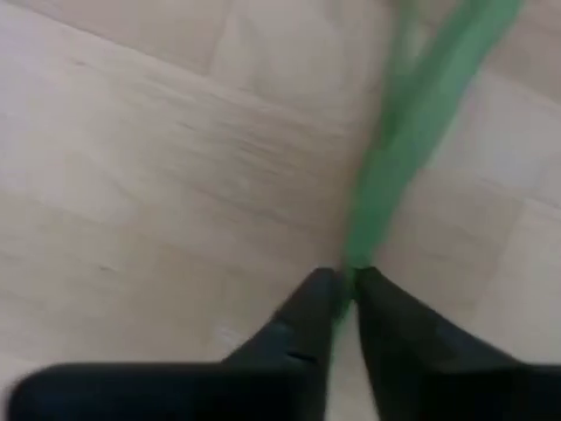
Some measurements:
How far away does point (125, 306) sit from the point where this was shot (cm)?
9.2 cm
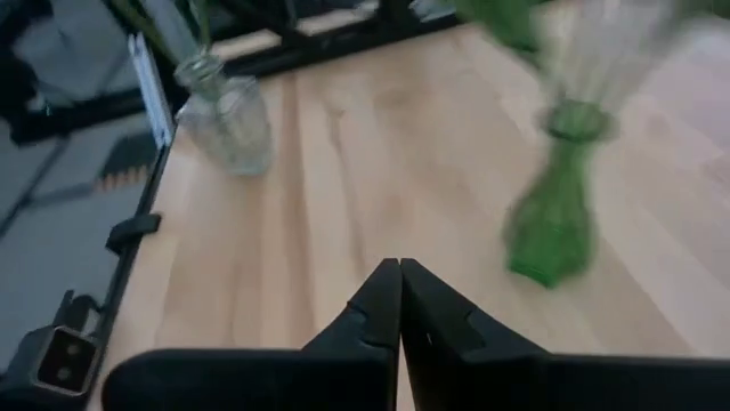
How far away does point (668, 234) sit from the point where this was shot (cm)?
27.8 cm
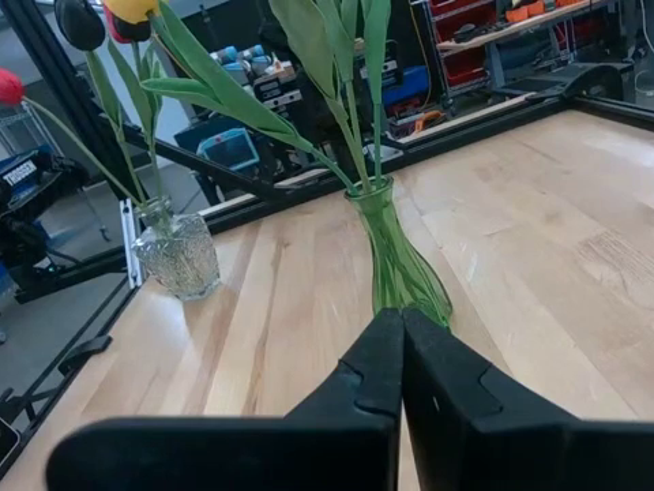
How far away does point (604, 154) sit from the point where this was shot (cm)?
49.4 cm
